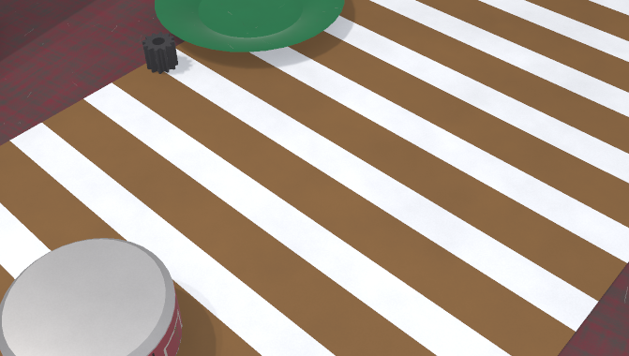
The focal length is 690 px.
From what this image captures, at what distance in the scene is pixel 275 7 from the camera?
1.842ft

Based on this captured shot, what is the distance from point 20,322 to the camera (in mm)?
312

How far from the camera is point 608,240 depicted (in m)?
0.398

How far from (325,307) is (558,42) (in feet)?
0.995

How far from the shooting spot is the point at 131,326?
0.312 m

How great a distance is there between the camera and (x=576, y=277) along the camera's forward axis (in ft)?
1.245

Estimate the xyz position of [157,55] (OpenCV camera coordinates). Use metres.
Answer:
(-0.114, -0.088, 0.493)

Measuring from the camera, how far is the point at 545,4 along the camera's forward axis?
0.574 m

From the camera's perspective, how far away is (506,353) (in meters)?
0.346

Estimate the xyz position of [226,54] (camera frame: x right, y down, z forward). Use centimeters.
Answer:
(-6.7, -9.4, 52.2)

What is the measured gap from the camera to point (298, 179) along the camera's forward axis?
0.429 metres

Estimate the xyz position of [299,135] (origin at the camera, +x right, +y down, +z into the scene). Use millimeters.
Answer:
(-10, -28, 458)

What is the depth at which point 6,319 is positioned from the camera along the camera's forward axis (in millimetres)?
313
